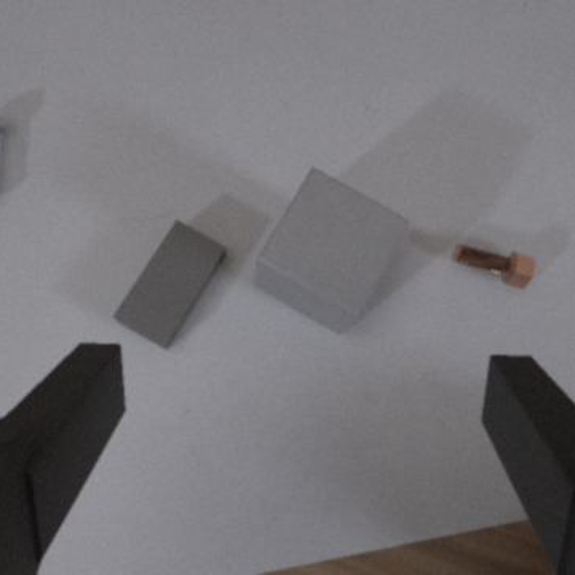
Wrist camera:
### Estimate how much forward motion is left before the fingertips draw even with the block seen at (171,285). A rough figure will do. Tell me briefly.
Around 0.10m forward.

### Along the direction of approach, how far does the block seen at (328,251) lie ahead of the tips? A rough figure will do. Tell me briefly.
Around 0.09m forward.

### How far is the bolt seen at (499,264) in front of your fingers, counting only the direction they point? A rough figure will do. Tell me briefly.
About 0.12m along the axis.

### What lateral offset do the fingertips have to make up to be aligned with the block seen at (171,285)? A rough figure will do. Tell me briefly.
Best guess: 0.05m to the left.

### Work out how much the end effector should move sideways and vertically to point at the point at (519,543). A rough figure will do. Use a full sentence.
Move 0.08m to the right and 0.10m down to align with the point at (519,543).

